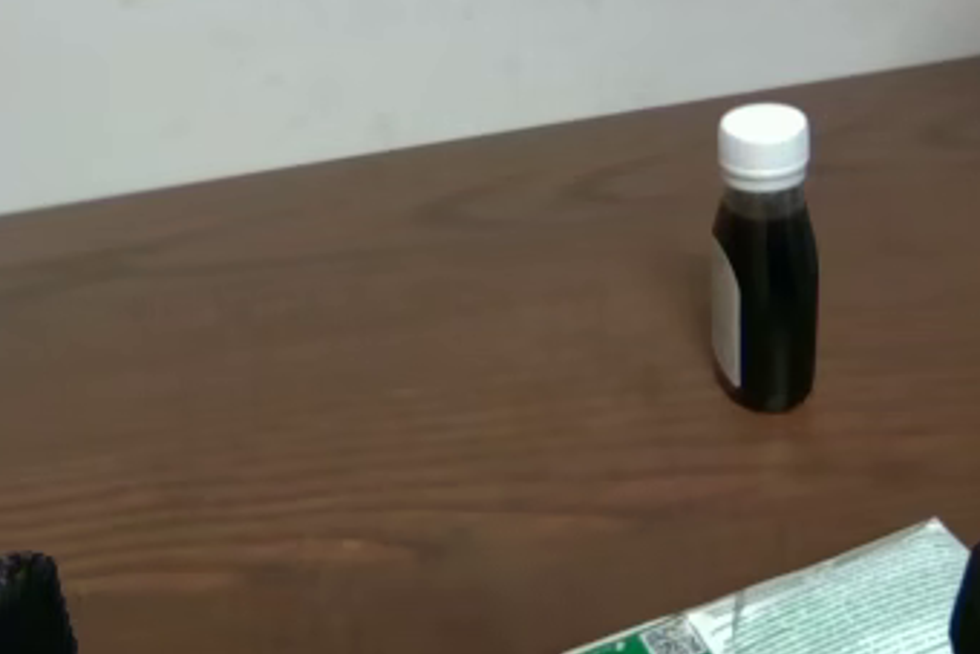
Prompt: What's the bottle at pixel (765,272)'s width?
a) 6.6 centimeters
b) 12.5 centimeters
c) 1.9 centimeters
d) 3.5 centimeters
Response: d)

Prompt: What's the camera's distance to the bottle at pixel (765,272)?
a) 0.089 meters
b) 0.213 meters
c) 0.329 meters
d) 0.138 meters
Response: c)

